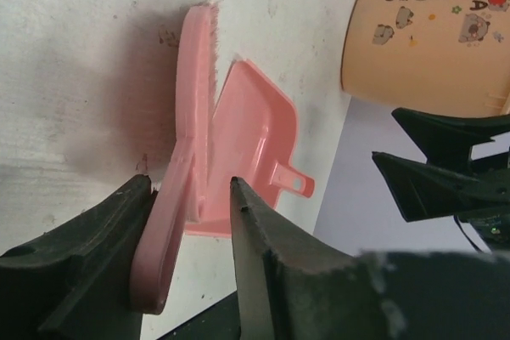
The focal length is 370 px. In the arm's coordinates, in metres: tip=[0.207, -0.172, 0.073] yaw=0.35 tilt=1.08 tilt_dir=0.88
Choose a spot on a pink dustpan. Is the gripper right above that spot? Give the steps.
Pink dustpan: at (253, 138)
Spot straight below the gripper: (77, 144)
Gap right in the picture: about 0.206 m
Gap up in the picture: about -0.073 m
Picture right, in the arm's axes = (cos(yaw), sin(yaw)) = (cos(0.35), sin(0.35)) = (0.939, 0.343)
Picture up, in the arm's axes = (-sin(yaw), cos(yaw)) = (-0.343, 0.939)
Move = gap right * picture right + gap up * picture up = 0.206 * (0.939, 0.343) + (-0.073) * (-0.343, 0.939) = (0.218, 0.002) m
New position = tip + move = (0.207, -0.172) + (0.218, 0.002) = (0.425, -0.170) m
Length of the move = sqrt(0.218^2 + 0.002^2) = 0.218 m
Lined up (within 0.02 m)? 0.218 >= 0.02, so no
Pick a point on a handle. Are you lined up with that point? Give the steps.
Handle: at (290, 178)
Spot straight below the gripper: (77, 144)
Gap right in the picture: about 0.242 m
Gap up in the picture: about -0.129 m
Picture right, in the arm's axes = (cos(yaw), sin(yaw)) = (cos(0.35), sin(0.35)) = (0.939, 0.343)
Picture up, in the arm's axes = (-sin(yaw), cos(yaw)) = (-0.343, 0.939)
Move = gap right * picture right + gap up * picture up = 0.242 * (0.939, 0.343) + (-0.129) * (-0.343, 0.939) = (0.271, -0.038) m
New position = tip + move = (0.207, -0.172) + (0.271, -0.038) = (0.478, -0.210) m
Length of the move = sqrt(0.271^2 + (-0.038)^2) = 0.274 m
Lined up (within 0.02 m)? 0.274 >= 0.02, so no
